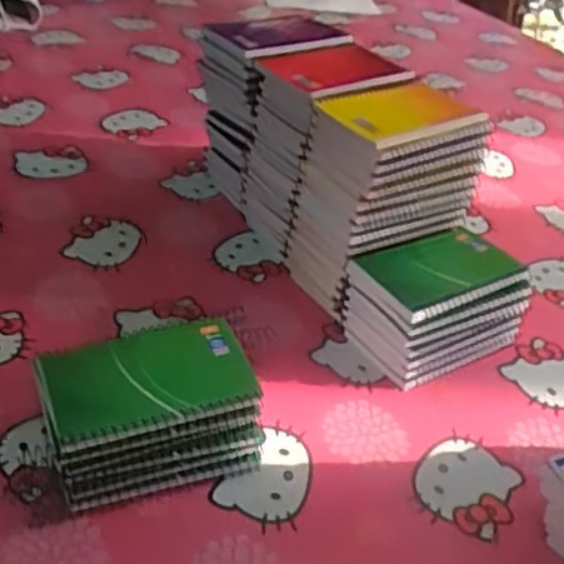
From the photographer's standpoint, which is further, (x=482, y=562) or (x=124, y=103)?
(x=124, y=103)

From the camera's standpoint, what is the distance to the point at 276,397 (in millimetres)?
586

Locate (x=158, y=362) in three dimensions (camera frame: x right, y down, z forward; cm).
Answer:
(-8.3, 5.4, 50.4)

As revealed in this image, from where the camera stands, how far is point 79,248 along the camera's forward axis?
0.731 m

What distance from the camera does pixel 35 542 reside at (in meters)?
0.467

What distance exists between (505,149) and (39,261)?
64.0 centimetres

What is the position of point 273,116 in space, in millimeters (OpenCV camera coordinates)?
(-8, -156, 715)

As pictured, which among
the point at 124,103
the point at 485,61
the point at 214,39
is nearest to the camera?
the point at 214,39

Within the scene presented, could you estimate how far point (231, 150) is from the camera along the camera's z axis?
2.614 ft

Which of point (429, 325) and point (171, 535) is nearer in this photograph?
point (171, 535)

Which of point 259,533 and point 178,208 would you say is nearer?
point 259,533

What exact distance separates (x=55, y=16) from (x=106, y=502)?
1021mm

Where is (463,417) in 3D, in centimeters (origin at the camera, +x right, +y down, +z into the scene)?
(14.2, 10.6, 58.1)

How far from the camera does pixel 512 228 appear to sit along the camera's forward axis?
0.834 metres

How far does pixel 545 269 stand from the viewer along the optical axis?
0.778 meters

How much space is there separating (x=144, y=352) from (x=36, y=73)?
27.68 inches

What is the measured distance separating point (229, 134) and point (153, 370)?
365 millimetres

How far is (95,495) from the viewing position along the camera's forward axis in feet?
1.580

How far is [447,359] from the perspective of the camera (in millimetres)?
620

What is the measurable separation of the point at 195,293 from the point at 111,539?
0.261 m

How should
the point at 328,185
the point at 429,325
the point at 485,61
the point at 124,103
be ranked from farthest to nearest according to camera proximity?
1. the point at 485,61
2. the point at 124,103
3. the point at 328,185
4. the point at 429,325

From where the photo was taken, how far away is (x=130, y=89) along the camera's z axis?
1039 millimetres

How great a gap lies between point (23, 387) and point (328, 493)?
0.811 ft
